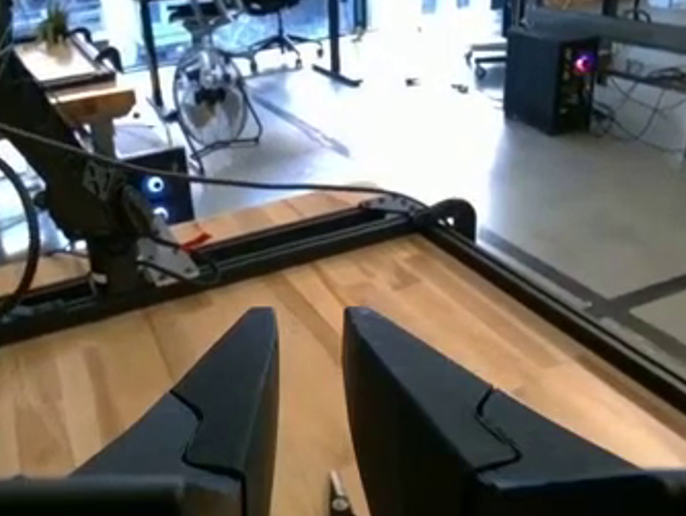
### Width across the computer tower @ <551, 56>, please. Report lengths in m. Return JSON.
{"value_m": 0.43}

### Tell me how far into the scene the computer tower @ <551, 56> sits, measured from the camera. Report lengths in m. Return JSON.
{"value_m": 3.32}

